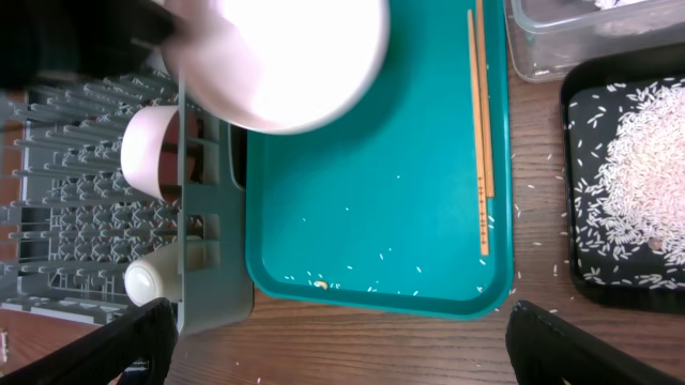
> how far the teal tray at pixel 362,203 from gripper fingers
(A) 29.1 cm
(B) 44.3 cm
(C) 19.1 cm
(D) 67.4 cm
A
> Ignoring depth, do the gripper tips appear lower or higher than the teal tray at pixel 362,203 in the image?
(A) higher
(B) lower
B
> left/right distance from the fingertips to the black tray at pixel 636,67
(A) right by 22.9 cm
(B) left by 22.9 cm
A
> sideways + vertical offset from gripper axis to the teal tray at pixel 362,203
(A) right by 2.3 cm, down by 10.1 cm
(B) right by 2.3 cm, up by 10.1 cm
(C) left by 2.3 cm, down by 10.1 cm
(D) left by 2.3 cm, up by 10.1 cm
A
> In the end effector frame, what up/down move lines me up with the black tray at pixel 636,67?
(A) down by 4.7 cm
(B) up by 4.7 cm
B
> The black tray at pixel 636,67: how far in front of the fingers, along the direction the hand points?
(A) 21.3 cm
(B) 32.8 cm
A
